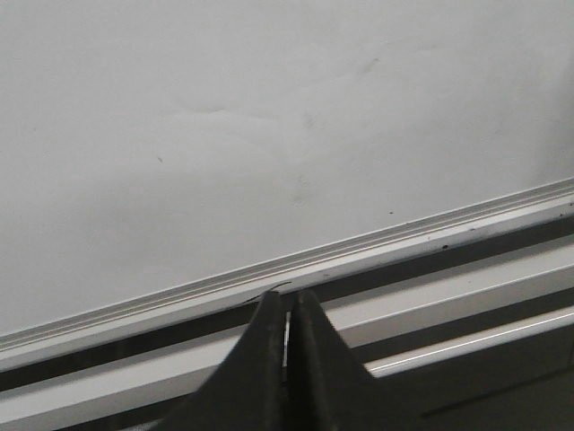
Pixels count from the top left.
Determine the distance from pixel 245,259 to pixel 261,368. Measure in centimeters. 20.2 cm
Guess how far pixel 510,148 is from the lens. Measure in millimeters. 267 mm
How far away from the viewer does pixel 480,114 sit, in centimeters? 25.2 cm
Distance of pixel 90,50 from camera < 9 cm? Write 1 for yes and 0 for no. 0
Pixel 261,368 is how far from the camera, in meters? 0.077 m
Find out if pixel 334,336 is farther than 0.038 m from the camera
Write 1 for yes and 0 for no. 1
